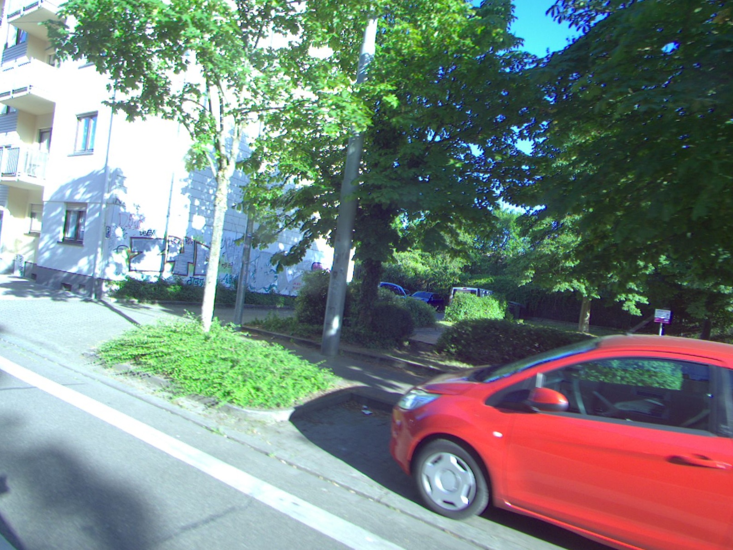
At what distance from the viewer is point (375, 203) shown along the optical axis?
8134 millimetres

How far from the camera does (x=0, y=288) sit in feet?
41.6

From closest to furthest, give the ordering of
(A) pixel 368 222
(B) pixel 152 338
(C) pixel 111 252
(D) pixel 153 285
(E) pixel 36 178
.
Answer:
(B) pixel 152 338 < (A) pixel 368 222 < (C) pixel 111 252 < (D) pixel 153 285 < (E) pixel 36 178

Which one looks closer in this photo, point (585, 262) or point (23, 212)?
point (585, 262)

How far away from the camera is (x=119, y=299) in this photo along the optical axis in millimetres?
12912

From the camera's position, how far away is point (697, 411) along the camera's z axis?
3.55 metres

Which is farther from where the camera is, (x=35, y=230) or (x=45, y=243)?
(x=35, y=230)

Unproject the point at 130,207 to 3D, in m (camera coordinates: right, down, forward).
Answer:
(-7.04, -1.94, 13.51)

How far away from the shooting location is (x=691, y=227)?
21.3ft

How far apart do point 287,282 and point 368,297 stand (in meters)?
10.3

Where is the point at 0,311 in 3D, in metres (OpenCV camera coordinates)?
(-7.65, 0.74, 9.38)

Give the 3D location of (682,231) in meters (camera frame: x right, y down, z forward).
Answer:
(4.32, -0.57, 6.23)

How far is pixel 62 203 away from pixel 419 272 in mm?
29444

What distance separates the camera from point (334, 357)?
317 inches

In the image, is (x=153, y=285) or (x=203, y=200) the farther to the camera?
(x=203, y=200)

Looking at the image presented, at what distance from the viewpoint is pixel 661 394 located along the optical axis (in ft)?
12.3

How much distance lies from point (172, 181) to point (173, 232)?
5.17 ft

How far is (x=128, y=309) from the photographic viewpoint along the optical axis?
38.1 ft

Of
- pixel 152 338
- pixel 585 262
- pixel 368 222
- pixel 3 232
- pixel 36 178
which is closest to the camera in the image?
pixel 152 338

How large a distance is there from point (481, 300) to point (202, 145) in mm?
17510

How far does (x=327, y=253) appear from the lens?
21.9 meters

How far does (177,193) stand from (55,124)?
4.91 m

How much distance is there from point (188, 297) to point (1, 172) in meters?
7.66
